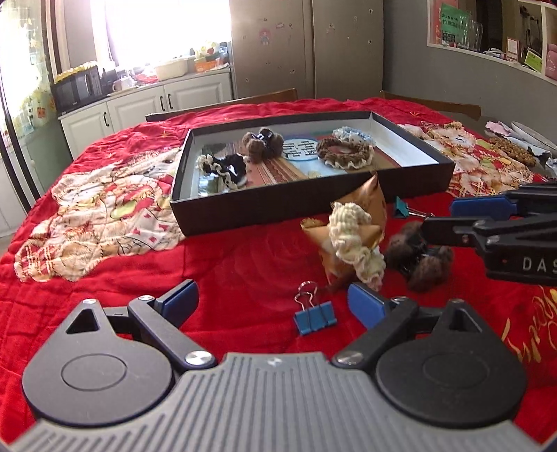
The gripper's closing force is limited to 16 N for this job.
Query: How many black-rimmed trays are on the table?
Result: There is one black-rimmed tray.
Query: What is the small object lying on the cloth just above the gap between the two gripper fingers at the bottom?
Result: It is a small blue binder clip.
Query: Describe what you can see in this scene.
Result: A table with a red patterned cover holds a black-rimmed tray with scrunchies in it, and more small items such as binder clips and scrunchies lie in front of the tray. Dark gripper parts show at the bottom and right edges. Chairs, white cabinets and a bright window are in the background.
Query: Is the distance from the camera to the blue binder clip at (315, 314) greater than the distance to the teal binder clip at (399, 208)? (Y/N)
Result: N.
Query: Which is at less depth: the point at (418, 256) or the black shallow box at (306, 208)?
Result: The point at (418, 256).
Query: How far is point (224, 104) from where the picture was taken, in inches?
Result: 28.8in.
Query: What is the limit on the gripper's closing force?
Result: 16 N
